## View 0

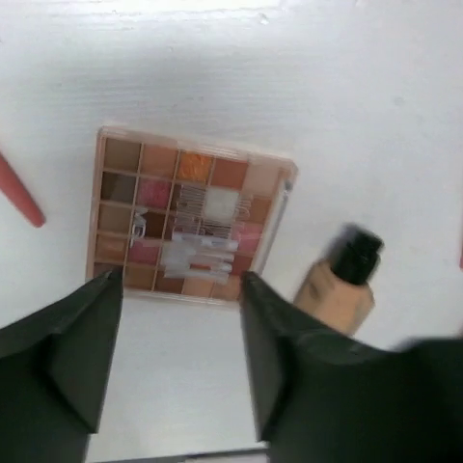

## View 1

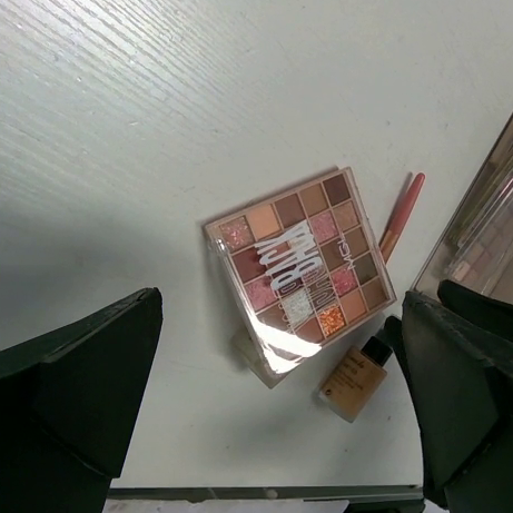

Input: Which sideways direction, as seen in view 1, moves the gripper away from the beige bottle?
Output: Left
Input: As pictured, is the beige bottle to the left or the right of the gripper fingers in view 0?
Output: Right
